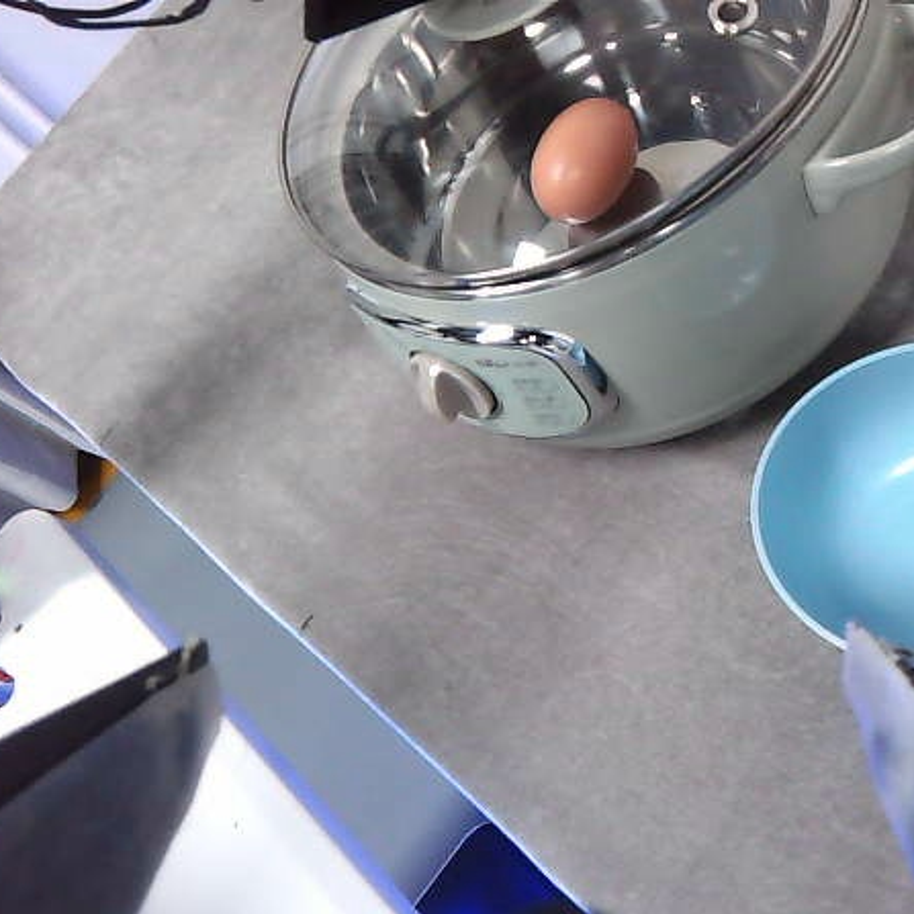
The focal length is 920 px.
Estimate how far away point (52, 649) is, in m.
0.515
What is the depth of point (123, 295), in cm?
62.5
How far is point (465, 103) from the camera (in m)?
0.441
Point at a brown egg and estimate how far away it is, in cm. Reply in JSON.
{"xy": [585, 156], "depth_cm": 39.3}
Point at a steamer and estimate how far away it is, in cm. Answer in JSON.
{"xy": [688, 305], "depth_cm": 32.0}
